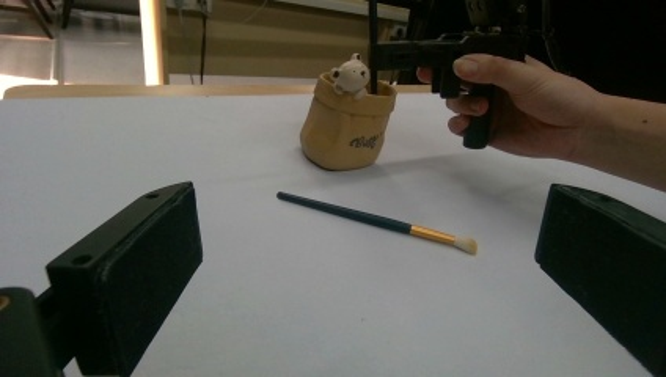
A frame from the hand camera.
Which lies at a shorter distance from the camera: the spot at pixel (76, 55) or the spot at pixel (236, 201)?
The spot at pixel (236, 201) sits closer.

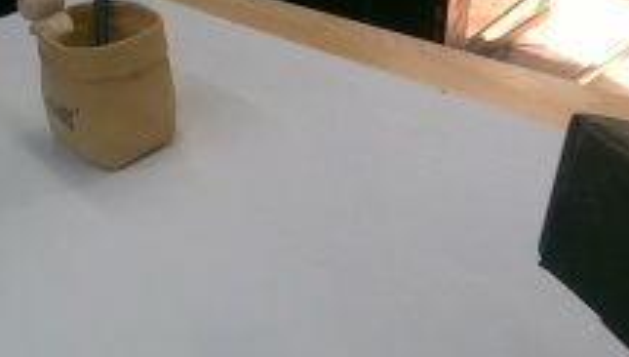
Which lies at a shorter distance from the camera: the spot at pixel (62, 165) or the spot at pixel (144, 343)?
The spot at pixel (144, 343) sits closer.

